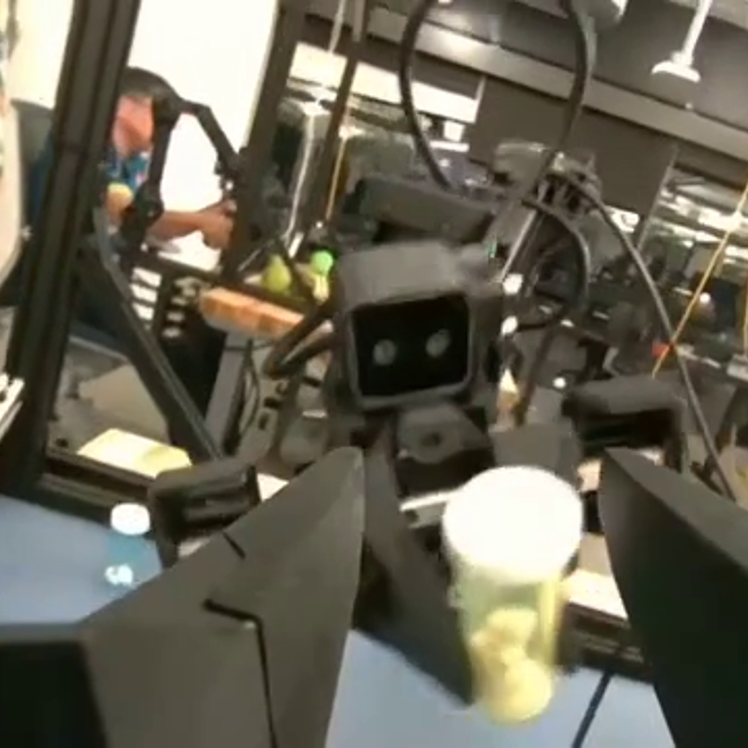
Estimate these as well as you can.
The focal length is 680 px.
Is the white cap located at (x=514, y=510)'s center x pixel coordinate greater than the bottle located at (x=131, y=562)'s?
[A] yes
[B] no
Answer: [A]
Turning the picture a quarter turn counterclockwise, is the white cap located at (x=514, y=510) then above or below the bottle located at (x=131, y=562)?
[A] below
[B] above
Answer: [B]
